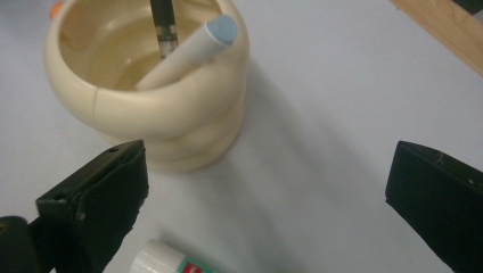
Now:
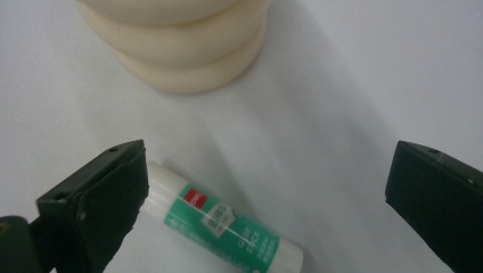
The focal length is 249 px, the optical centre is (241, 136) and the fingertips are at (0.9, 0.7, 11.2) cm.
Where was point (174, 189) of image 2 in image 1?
[172, 265]
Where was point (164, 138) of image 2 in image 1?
[161, 212]
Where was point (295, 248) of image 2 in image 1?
out of view
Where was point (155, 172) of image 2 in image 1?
[152, 246]
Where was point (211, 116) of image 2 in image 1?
[202, 189]
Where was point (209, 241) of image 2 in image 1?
out of view
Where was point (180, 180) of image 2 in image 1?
[177, 254]
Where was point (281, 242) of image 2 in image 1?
out of view
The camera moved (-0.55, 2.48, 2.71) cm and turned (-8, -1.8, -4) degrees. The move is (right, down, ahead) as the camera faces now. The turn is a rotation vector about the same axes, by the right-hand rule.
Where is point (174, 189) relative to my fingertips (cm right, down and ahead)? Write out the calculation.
Same point in image 1: (172, 265)
Lens distortion: small
Corrected for the turn = (172, 265) rotated by (8, 1.8, 4) degrees = (177, 218)
Parallax in y = 218 - 189 = 29 px
Pixels from centre = 218 - 136 = 82 px
Depth = (focal length * move down - pixels from centre * move ahead) / parallax = (249 * 2.48 - 82 * 2.71) / 29 = (617.52 - 222.22) / 29 = 395.3 / 29 = 13.6 cm
Right of the camera = (x - centre x) * depth / focal length = (174 - 241) * 13.6 / 249 = -3.7 cm
Down from the camera = (y - centre y) * depth / focal length = (189 - 136) * 13.6 / 249 = 2.9 cm
Offset = (right, down, depth) - fingertips = (-3.7, 2.9, 13.6) - (0.9, 0.7, 11.2) = (-4.6, 2.2, 2.4) cm
Between the fingers? no
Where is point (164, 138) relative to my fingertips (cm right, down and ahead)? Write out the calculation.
Same point in image 1: (161, 212)
Lens distortion: small
Corrected for the turn = (161, 212) rotated by (8, 1.8, 4) degrees = (168, 170)
Parallax in y = 170 - 138 = 32 px
Pixels from centre = 170 - 136 = 34 px
Depth = (focal length * move down - pixels from centre * move ahead) / parallax = (249 * 2.48 - 34 * 2.71) / 32 = (617.52 - 92.14) / 32 = 525.38 / 32 = 16.4 cm
Right of the camera = (x - centre x) * depth / focal length = (164 - 241) * 16.4 / 249 = -5.1 cm
Down from the camera = (y - centre y) * depth / focal length = (138 - 136) * 16.4 / 249 = 0.1 cm
Offset = (right, down, depth) - fingertips = (-5.1, 0.1, 16.4) - (0.9, 0.7, 11.2) = (-6.0, -0.6, 5.2) cm
Between the fingers? no
